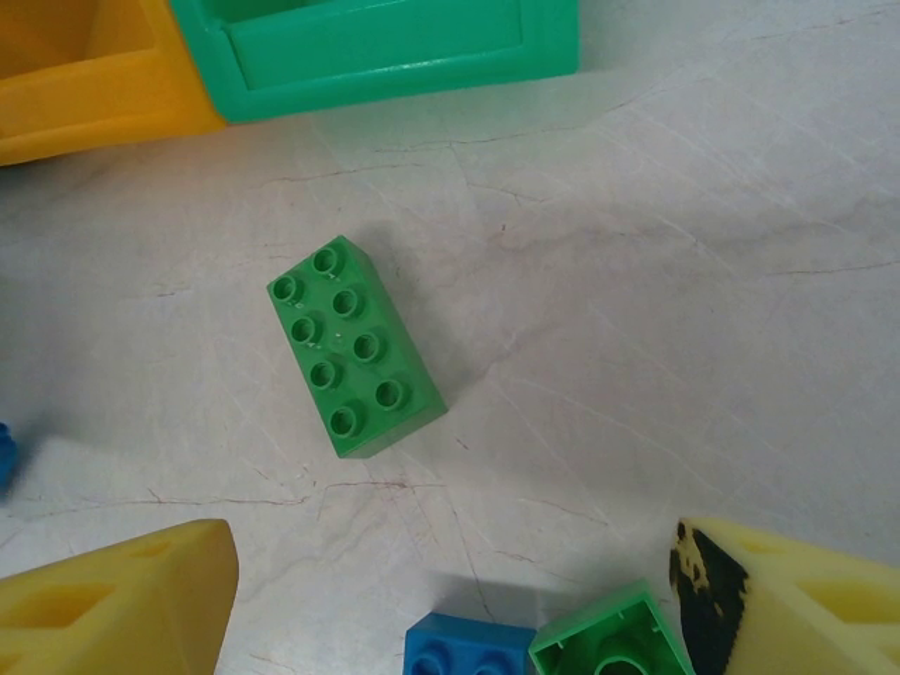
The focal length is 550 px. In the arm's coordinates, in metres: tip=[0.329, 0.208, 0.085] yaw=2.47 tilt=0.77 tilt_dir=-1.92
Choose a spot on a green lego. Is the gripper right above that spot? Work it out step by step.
Green lego: pixel (373, 390)
Going straight down, the gripper lands at: (525, 522)
Offset right in the picture ≈ -0.038 m
Offset up in the picture ≈ 0.036 m
Picture right, in the arm's axes = (cos(yaw), sin(yaw)) = (cos(2.47), sin(2.47)) = (-0.783, 0.622)
Picture up, in the arm's axes = (-sin(yaw), cos(yaw)) = (-0.622, -0.783)
Move = offset right × picture right + offset up × picture up = -0.038 × (-0.783, 0.622) + 0.036 × (-0.622, -0.783) = (0.007, -0.052) m
Goal = tip + move = (0.329, 0.208) + (0.007, -0.052) = (0.336, 0.156) m
Distance to move = √(0.007² + (-0.052)²) = 0.052 m
Lined up (within 0.02 m)? 0.052 ≥ 0.02, so no
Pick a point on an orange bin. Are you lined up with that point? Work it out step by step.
Orange bin: pixel (94, 71)
Going straight down, the gripper lands at: (525, 522)
Offset right in the picture ≈ -0.136 m
Offset up in the picture ≈ 0.151 m
Picture right, in the arm's axes = (cos(yaw), sin(yaw)) = (cos(2.47), sin(2.47)) = (-0.783, 0.622)
Picture up, in the arm's axes = (-sin(yaw), cos(yaw)) = (-0.622, -0.783)
Move = offset right × picture right + offset up × picture up = -0.136 × (-0.783, 0.622) + 0.151 × (-0.622, -0.783) = (0.013, -0.203) m
Goal = tip + move = (0.329, 0.208) + (0.013, -0.203) = (0.342, 0.005) m
Distance to move = √(0.013² + (-0.203)²) = 0.203 m
Lined up (within 0.02 m)? 0.203 ≥ 0.02, so no
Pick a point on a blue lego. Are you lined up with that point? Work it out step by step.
Blue lego: pixel (445, 646)
Going straight down, the gripper lands at: (525, 522)
Offset right in the picture ≈ -0.018 m
Offset up in the picture ≈ -0.030 m
Picture right, in the arm's axes = (cos(yaw), sin(yaw)) = (cos(2.47), sin(2.47)) = (-0.783, 0.622)
Picture up, in the arm's axes = (-sin(yaw), cos(yaw)) = (-0.622, -0.783)
Move = offset right × picture right + offset up × picture up = -0.018 × (-0.783, 0.622) + (-0.030) × (-0.622, -0.783) = (0.033, 0.012) m
Goal = tip + move = (0.329, 0.208) + (0.033, 0.012) = (0.362, 0.220) m
Distance to move = √(0.033² + 0.012²) = 0.035 m
Lined up (within 0.02 m)? 0.035 ≥ 0.02, so no
